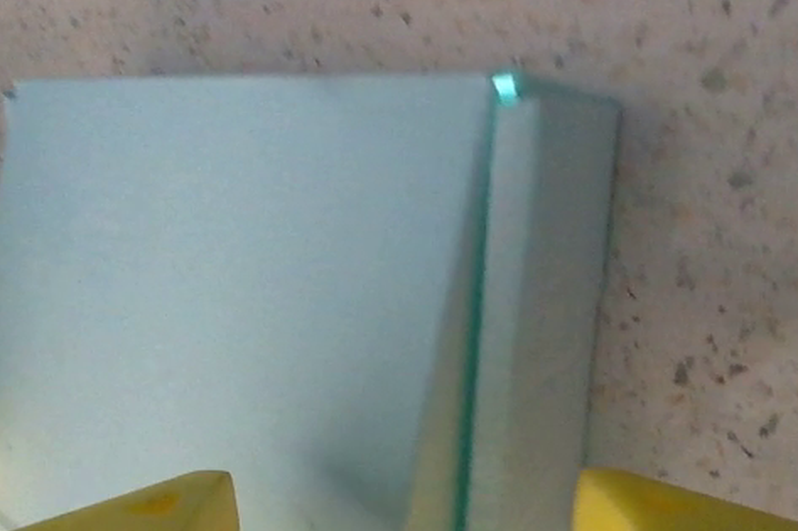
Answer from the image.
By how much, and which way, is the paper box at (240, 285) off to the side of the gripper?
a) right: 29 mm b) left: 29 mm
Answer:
b)
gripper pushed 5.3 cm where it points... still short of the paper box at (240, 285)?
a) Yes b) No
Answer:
b)
